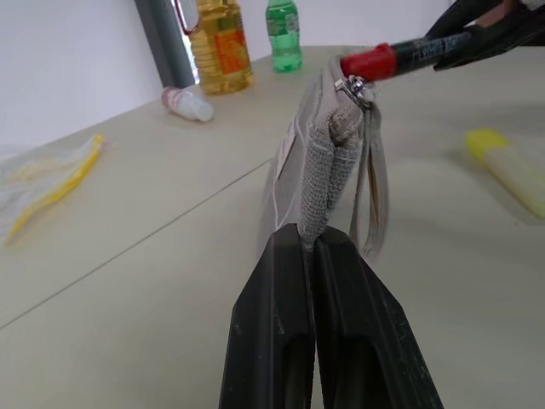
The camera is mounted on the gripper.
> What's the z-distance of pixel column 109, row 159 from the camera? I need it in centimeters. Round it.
43 centimeters
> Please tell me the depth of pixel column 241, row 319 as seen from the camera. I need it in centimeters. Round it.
6 centimeters
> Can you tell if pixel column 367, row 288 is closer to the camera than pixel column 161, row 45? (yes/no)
Yes
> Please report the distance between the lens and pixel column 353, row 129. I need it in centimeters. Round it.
8 centimeters
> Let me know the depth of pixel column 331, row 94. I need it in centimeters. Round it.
9 centimeters
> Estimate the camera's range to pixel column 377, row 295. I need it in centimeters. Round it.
7 centimeters
